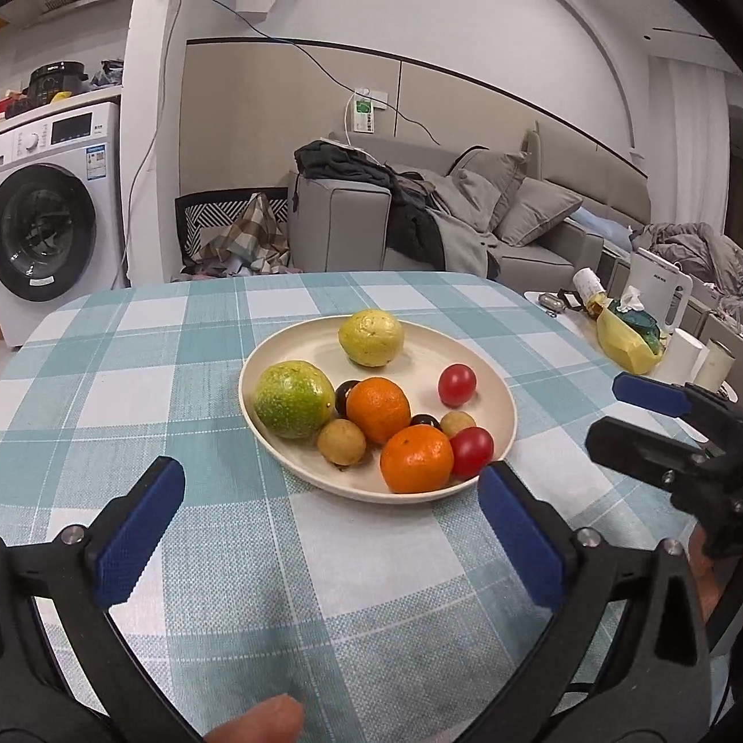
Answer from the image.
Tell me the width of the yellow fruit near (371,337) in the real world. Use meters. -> 0.049 m.
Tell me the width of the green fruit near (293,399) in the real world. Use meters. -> 0.049 m.
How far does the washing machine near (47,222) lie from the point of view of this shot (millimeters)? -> 961 mm.
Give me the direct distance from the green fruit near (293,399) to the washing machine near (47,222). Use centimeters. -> 143.2 cm.
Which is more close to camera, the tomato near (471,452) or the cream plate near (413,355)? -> The tomato.
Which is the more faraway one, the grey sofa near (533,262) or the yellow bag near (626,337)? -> The grey sofa.
